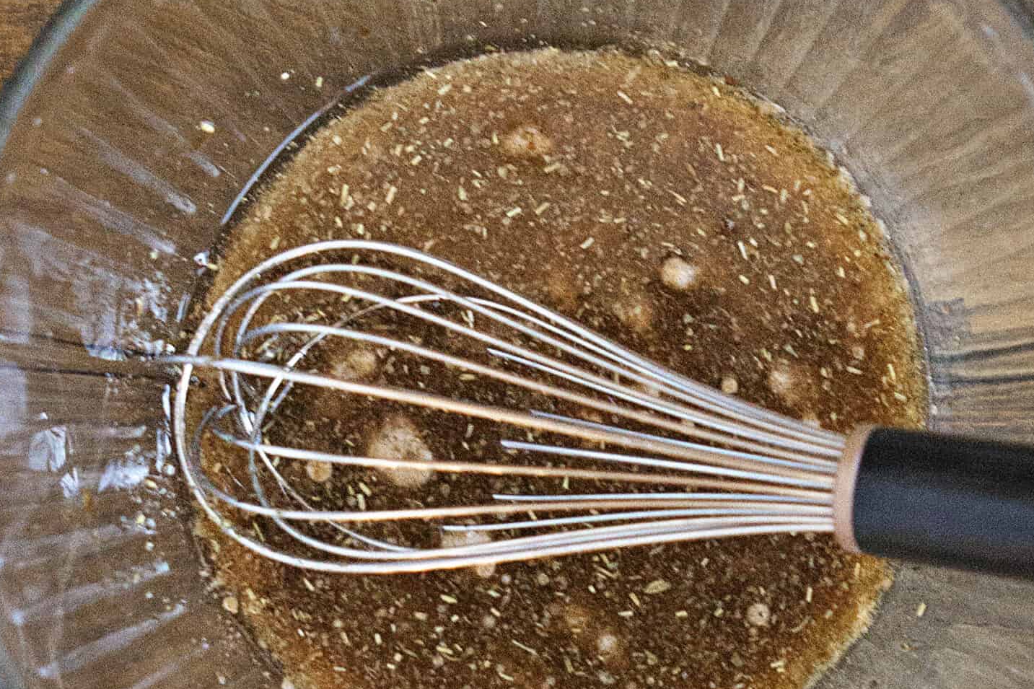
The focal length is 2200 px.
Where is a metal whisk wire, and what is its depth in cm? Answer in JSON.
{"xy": [540, 450], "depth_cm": 40.9}
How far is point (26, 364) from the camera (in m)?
0.414
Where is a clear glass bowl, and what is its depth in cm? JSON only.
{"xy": [394, 3], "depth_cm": 43.9}
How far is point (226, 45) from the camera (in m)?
0.428
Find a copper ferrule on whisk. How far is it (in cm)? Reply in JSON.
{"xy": [848, 487], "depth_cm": 35.1}
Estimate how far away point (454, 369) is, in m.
0.436
